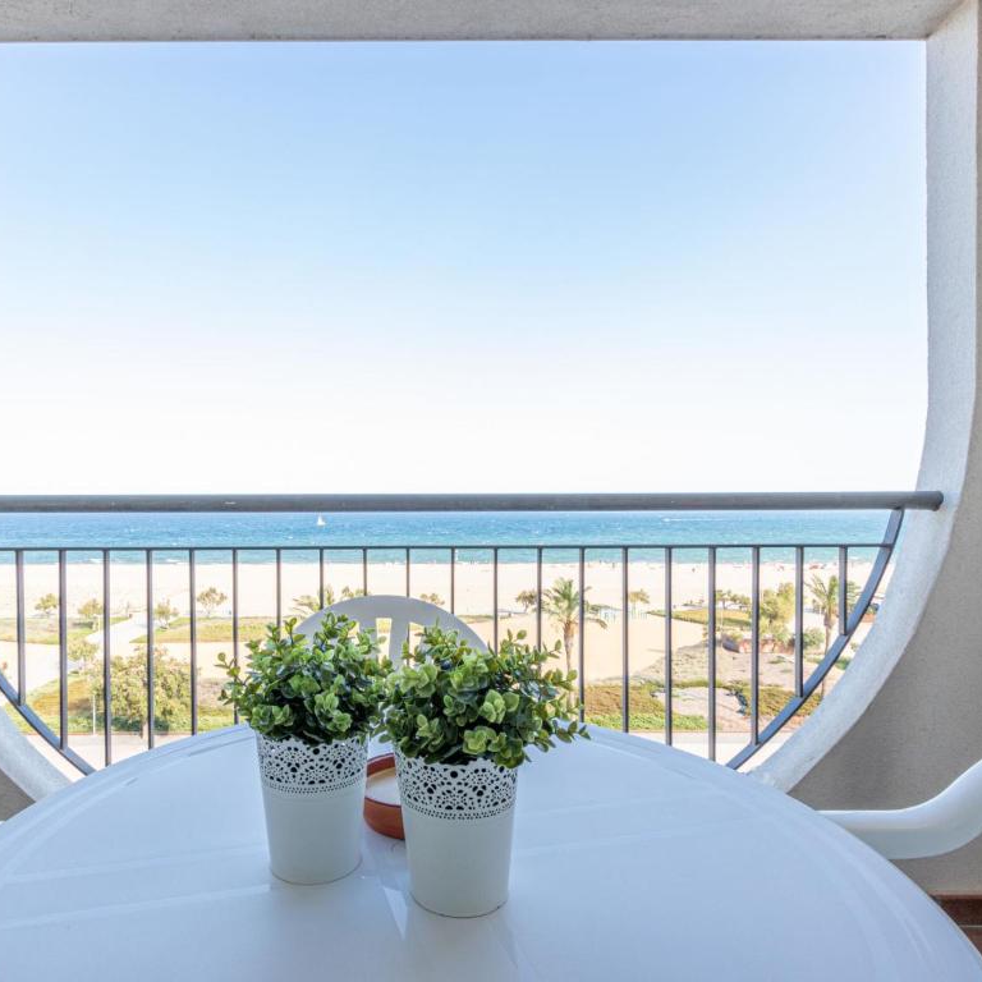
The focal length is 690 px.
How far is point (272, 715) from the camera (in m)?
0.627
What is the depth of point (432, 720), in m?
0.612
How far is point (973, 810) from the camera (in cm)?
70.4
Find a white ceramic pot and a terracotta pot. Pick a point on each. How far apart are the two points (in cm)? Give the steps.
White ceramic pot: pixel (458, 834), depth ≈ 60.9 cm
Terracotta pot: pixel (382, 810), depth ≈ 66.0 cm
Difference across the image ≈ 6.8 cm
Depth difference = 66.0 - 60.9 = 5.1 cm
Total distance = √(difference across the image² + depth difference²) = √(6.8² + 5.1²) = 8.5 cm
